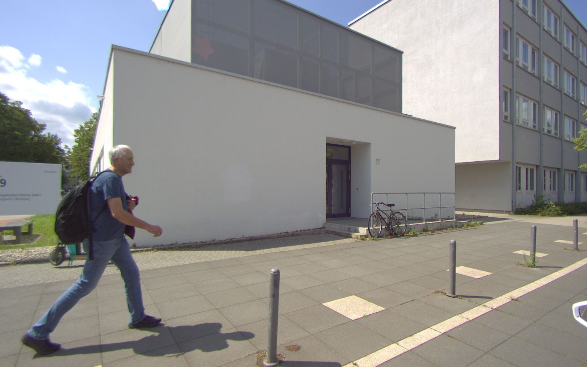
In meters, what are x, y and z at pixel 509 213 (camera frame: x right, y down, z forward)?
(12.23, 1.52, 17.19)

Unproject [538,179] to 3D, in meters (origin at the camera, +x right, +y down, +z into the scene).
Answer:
(17.08, -0.43, 21.19)

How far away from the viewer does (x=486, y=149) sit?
17.9 metres

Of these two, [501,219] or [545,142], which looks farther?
[545,142]

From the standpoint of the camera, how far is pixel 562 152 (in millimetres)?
24570

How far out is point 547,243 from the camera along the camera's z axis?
799cm

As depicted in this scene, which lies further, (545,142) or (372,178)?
(545,142)

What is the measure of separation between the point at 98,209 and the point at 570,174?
3537 centimetres

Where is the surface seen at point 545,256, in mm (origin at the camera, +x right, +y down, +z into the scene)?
(5451, 1476, 6567)

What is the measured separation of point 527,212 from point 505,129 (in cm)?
491

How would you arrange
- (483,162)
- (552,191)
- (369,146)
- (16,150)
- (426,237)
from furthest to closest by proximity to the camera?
(16,150)
(552,191)
(483,162)
(369,146)
(426,237)

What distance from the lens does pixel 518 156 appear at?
1940 centimetres

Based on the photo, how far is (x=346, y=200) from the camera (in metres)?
12.5

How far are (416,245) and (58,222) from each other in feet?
22.8

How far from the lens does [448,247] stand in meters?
7.10

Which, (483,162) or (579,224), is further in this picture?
(483,162)

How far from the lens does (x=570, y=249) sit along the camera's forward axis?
24.1 ft

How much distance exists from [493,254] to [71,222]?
7.57 m

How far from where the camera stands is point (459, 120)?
19135mm

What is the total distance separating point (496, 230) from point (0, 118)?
2595 inches

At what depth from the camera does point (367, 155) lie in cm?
1167

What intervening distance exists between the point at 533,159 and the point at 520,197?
10.1ft

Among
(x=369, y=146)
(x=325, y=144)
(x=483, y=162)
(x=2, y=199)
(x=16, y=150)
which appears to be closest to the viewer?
(x=2, y=199)
